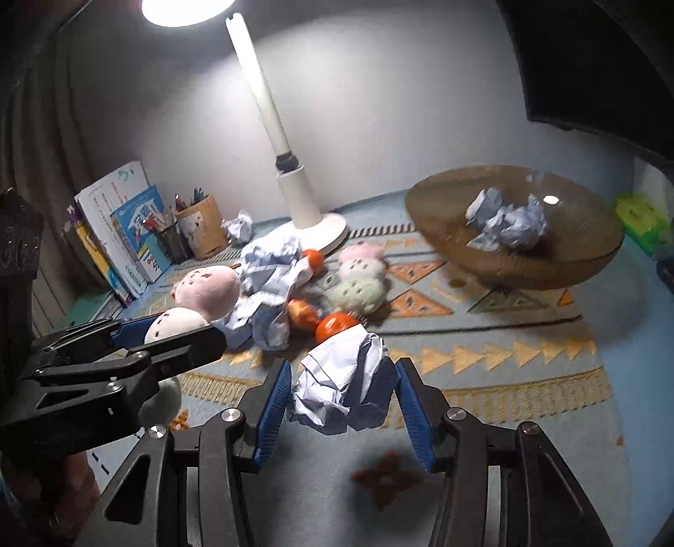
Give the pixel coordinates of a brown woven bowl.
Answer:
(581, 261)

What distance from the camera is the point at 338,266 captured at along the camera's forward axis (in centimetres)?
34.0

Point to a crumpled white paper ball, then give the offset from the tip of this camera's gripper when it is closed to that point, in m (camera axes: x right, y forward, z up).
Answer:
[341,383], offset (-0.001, -0.037, 0.005)

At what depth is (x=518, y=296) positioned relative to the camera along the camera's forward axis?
216mm

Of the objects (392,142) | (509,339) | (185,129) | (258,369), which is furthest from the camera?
(185,129)

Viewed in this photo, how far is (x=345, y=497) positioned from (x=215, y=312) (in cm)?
14.3

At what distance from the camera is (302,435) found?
17.5 centimetres

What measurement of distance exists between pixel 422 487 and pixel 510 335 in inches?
5.66

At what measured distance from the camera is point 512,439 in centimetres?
6.2

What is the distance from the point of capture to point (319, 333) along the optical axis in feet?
0.711

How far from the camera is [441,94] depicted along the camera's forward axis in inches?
11.55

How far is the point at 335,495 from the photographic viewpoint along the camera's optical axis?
13.4cm

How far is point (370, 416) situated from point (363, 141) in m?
0.424

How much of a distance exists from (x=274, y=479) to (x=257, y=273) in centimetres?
18.1

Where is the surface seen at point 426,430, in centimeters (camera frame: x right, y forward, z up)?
(2.6, 6.9, -4.0)

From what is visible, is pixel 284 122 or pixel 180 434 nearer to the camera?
pixel 180 434

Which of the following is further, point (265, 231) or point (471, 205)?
point (265, 231)

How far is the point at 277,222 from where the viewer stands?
0.520 meters

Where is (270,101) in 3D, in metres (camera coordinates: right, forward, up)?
(-0.105, 0.294, 0.294)
